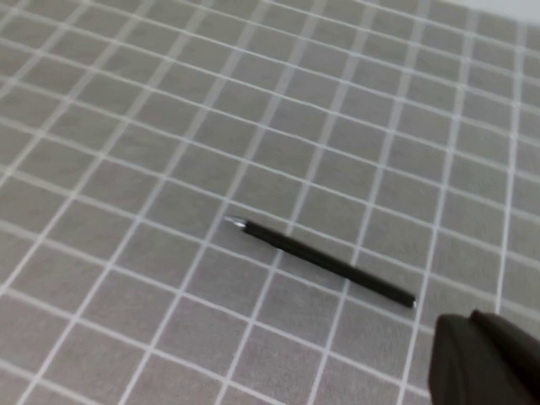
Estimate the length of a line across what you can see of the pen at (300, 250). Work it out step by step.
Real span ≈ 16.0 cm
Opposite edges: (226, 217), (416, 303)
Span in pixels = √((416 - 226)² + (303 - 217)²) = 209 px
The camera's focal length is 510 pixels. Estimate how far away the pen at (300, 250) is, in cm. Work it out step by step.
Depth = focal length × real span / span in pixels = 510 × 16.0 / 209 = 39.0 cm
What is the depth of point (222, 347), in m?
0.351
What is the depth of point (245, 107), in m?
0.483
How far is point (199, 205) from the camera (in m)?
0.414
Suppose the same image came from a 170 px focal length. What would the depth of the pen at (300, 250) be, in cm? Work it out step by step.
Depth = focal length × real span / span in pixels = 170 × 16.0 / 209 = 13.0 cm
